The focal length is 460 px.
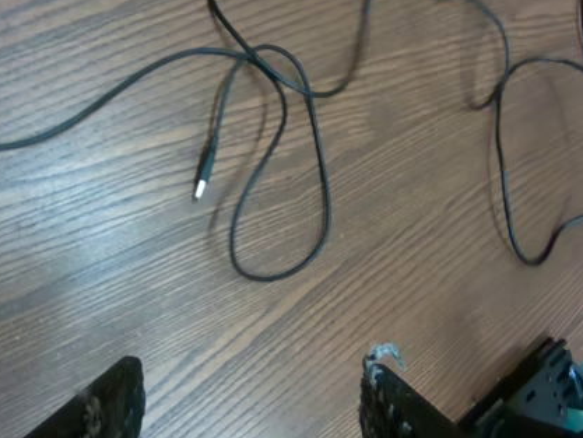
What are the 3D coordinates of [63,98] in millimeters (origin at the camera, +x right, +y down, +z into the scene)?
(-163, -86, 313)

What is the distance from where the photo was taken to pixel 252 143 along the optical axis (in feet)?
1.260

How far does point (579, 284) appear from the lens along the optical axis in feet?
1.947

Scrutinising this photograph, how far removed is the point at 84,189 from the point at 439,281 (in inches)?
13.73

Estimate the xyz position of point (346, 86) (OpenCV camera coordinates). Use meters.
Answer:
(0.051, -0.127, 0.439)

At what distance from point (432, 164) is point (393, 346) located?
19.1 cm

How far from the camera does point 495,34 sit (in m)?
0.560

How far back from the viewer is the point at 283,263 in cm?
38.7

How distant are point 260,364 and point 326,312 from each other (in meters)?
0.075

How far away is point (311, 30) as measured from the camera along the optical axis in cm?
42.6

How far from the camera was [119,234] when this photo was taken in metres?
0.323

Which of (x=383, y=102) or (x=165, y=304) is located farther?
(x=383, y=102)

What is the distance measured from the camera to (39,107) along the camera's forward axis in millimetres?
304

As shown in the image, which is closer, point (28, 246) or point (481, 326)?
point (28, 246)

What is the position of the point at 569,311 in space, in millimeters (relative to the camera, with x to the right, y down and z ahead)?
(341, 114, 579)

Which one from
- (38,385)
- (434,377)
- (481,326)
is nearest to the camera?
(38,385)

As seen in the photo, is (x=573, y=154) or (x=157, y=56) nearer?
(x=157, y=56)

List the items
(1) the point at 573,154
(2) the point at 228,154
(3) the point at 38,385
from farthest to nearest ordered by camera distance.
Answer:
(1) the point at 573,154 > (2) the point at 228,154 > (3) the point at 38,385

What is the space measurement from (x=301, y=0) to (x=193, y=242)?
0.248m

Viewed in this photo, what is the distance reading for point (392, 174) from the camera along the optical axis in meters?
0.457

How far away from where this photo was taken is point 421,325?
45.7cm

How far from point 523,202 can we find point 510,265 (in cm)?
7.9

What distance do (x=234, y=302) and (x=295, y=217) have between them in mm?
91
